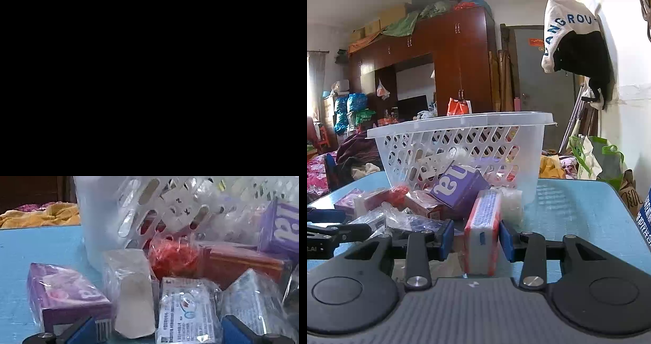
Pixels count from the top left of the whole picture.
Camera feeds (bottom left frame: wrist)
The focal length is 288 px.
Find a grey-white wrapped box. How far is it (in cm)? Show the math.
Position in the image: (188, 329)
Edge pixels: (157, 327), (220, 325)
Size in the image = sqrt((220 - 157)^2 + (327 - 325)^2) = 63 px
True size: about 3.2 cm
Depth = focal length * true size / size in the image = 288 * 3.2 / 63 = 14.6 cm
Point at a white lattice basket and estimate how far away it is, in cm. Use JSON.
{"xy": [188, 183], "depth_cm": 23.6}
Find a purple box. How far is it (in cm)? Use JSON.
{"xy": [64, 295], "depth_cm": 16.5}
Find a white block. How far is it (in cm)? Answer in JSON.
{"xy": [133, 295], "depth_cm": 17.3}
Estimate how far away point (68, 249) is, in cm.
31.5
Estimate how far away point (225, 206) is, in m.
0.259
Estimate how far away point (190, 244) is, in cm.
22.2
